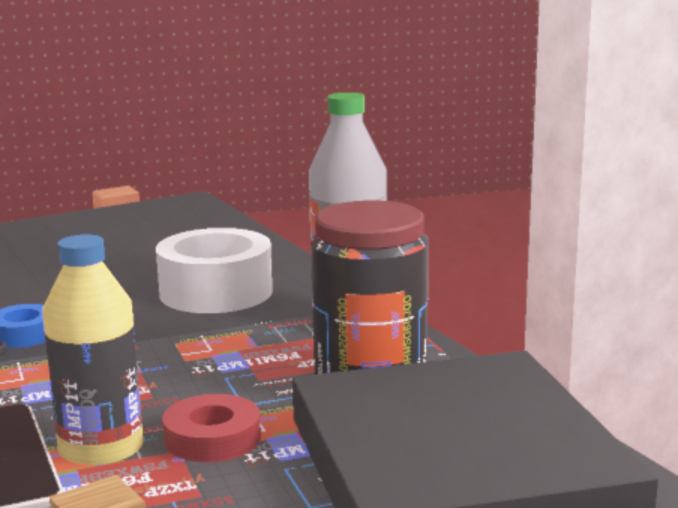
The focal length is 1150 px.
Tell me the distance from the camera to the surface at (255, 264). 106.0 centimeters.
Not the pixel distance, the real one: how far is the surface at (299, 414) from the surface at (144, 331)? 24.6 centimeters.
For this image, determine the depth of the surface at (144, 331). 101.4 centimeters.
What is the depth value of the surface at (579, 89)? 155.1 centimeters.
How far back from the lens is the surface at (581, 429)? 75.1 centimeters.
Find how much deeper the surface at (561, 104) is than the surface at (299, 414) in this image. 76.9 centimeters.
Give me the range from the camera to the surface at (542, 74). 161.5 centimeters.
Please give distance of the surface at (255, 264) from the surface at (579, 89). 67.0 centimeters.
